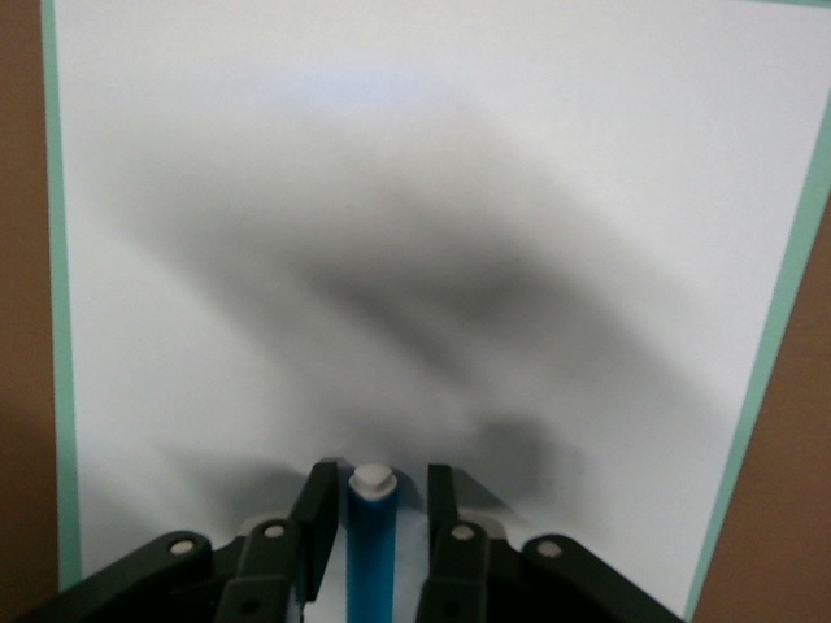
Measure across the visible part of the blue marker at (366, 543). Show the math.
Actual size ≈ 1.5 cm
Endpoints: (347, 543), (395, 543)
Apparent size = 395 - 347 = 48 px
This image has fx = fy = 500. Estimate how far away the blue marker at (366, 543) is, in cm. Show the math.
Distance = focal length * actual size / apparent size = 500 * 1.5 / 48 = 15.6 cm
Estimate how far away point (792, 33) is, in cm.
13.0
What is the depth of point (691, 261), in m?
0.14
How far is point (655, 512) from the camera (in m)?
0.16
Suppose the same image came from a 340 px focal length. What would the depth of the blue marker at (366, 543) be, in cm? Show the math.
Distance = focal length * actual size / apparent size = 340 * 1.5 / 48 = 10.6 cm
